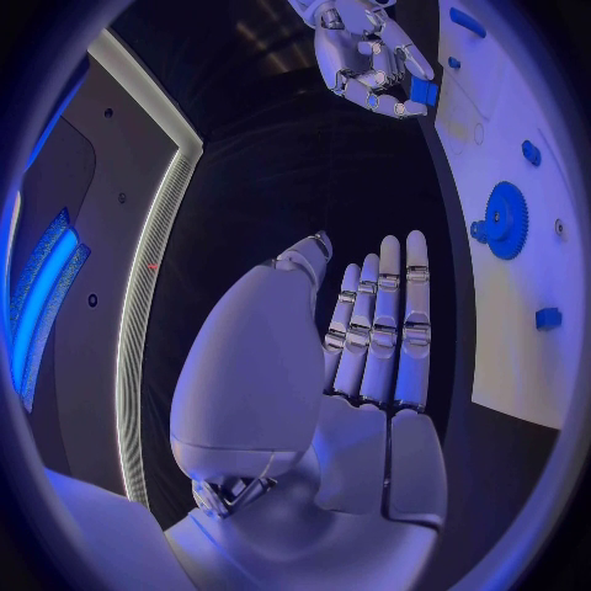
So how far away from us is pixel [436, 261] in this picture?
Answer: Close to 50.7 centimeters.
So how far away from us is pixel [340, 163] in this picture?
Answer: Close to 73.4 centimeters.
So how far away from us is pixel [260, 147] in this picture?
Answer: Close to 96.2 centimeters.
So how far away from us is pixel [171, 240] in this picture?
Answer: Close to 107.3 centimeters.
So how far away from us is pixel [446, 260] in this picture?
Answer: Close to 48.4 centimeters.
